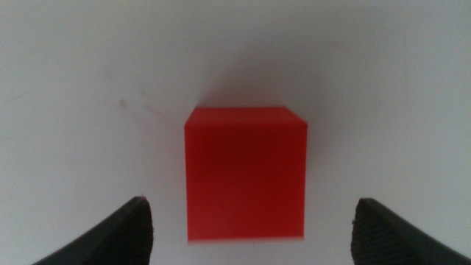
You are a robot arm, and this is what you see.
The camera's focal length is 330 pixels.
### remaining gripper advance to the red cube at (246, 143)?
2.0 cm

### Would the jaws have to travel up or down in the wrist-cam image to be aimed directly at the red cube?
up

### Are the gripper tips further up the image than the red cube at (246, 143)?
no

